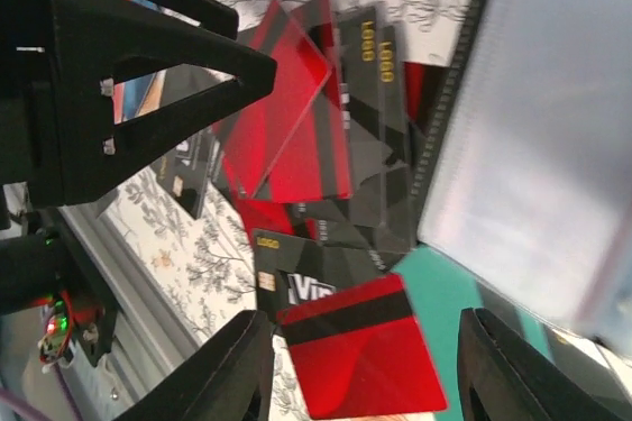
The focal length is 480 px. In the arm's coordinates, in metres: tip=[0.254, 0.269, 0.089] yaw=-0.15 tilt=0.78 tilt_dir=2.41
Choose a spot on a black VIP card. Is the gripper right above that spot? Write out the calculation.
Black VIP card: at (304, 270)
Where the gripper would land: (512, 265)
Error right in the image ≈ -0.107 m
Error up in the image ≈ -0.022 m
Image right, in the arm's axes = (cos(yaw), sin(yaw)) = (cos(-0.15), sin(-0.15)) = (0.989, -0.149)
Image up, in the arm's axes = (-sin(yaw), cos(yaw)) = (0.149, 0.989)
Move = error right * image right + error up * image up = -0.107 * (0.989, -0.149) + (-0.022) * (0.149, 0.989) = (-0.109, -0.006) m
Goal = tip + move = (0.254, 0.269) + (-0.109, -0.006) = (0.145, 0.263) m
Distance to move = sqrt((-0.109)^2 + (-0.006)^2) = 0.109 m
Lined up (within 0.02 m)? 0.109 >= 0.02, so no
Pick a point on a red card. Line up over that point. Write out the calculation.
Red card: at (364, 366)
Where the gripper would land: (512, 265)
Error right in the image ≈ -0.072 m
Error up in the image ≈ -0.058 m
Image right, in the arm's axes = (cos(yaw), sin(yaw)) = (cos(-0.15), sin(-0.15)) = (0.989, -0.149)
Image up, in the arm's axes = (-sin(yaw), cos(yaw)) = (0.149, 0.989)
Move = error right * image right + error up * image up = -0.072 * (0.989, -0.149) + (-0.058) * (0.149, 0.989) = (-0.080, -0.047) m
Goal = tip + move = (0.254, 0.269) + (-0.080, -0.047) = (0.174, 0.222) m
Distance to move = sqrt((-0.080)^2 + (-0.047)^2) = 0.093 m
Lined up already (within 0.02 m)? 0.093 >= 0.02, so no
